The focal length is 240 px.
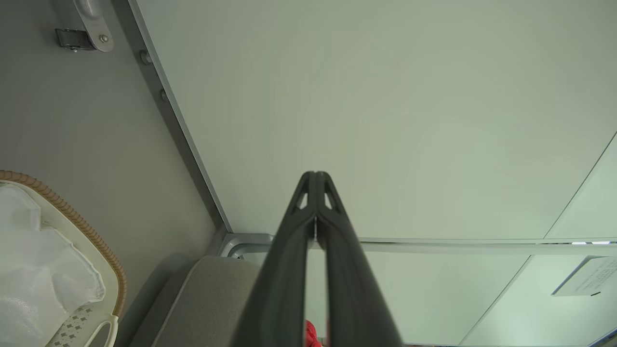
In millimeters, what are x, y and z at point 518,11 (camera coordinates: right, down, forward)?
(403, -299, 431)

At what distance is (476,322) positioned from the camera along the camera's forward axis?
121.8cm

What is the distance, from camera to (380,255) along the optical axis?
0.940 meters

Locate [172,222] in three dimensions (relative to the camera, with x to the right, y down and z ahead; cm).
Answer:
(-42.7, 17.7, 71.7)

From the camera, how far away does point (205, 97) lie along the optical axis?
0.611 m

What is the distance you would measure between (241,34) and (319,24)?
17.5 cm

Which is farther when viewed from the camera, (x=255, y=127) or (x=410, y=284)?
(x=410, y=284)

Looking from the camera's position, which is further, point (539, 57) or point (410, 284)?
point (410, 284)

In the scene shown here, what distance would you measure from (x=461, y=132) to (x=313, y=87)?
0.398 metres

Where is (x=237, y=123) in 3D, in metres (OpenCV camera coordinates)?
(-0.200, -0.116, 0.647)

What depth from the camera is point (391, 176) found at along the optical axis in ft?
2.315

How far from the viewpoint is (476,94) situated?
0.540m

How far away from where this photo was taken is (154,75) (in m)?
0.650

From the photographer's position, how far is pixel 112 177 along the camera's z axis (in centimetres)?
52.4

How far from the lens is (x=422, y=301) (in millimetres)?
1126

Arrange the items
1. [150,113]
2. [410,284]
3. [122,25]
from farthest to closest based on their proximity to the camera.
[410,284]
[150,113]
[122,25]

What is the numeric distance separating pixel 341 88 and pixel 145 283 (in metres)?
0.721

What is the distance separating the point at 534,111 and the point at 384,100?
14.25 inches

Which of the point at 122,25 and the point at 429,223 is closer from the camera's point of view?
the point at 122,25

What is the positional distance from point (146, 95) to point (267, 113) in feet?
1.103

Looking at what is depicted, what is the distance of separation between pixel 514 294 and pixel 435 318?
1.319ft

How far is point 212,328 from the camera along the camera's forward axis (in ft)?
1.641

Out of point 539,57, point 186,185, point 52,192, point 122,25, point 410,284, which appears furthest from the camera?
point 410,284
